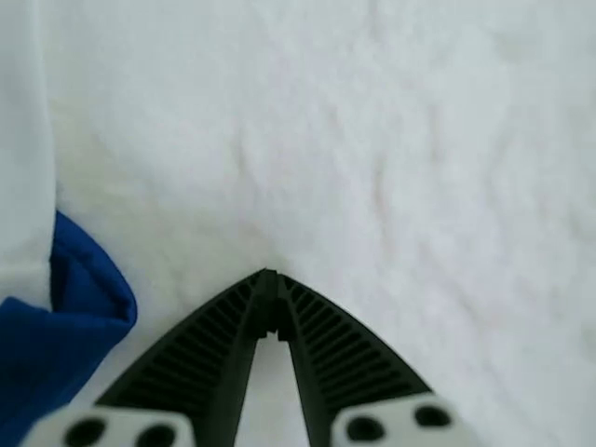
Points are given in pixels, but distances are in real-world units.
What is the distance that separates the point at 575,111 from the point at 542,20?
1.03 inches

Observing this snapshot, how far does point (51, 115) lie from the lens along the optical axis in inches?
4.68

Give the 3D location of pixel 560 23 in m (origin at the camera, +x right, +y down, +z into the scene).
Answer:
(0.070, -0.054, 0.113)

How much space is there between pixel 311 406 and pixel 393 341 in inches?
1.96

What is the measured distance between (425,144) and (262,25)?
5.5 centimetres

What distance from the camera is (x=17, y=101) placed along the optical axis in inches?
4.19

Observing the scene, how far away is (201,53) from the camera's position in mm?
116

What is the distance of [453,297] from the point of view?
0.123m

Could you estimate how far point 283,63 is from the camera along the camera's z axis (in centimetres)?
11.6

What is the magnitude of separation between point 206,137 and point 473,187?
77 millimetres

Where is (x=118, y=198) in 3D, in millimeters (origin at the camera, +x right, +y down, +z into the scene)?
(-52, -7, 122)

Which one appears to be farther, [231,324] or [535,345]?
[535,345]

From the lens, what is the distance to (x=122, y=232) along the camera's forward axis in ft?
0.404

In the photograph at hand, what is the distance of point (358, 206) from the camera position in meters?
0.121

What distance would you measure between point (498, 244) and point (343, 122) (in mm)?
56

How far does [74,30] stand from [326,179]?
81 millimetres

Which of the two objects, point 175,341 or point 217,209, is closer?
point 175,341

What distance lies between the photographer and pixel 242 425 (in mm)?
130

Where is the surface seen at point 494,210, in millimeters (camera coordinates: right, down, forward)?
(56, -4, 120)

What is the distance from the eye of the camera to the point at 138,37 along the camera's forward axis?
116 millimetres
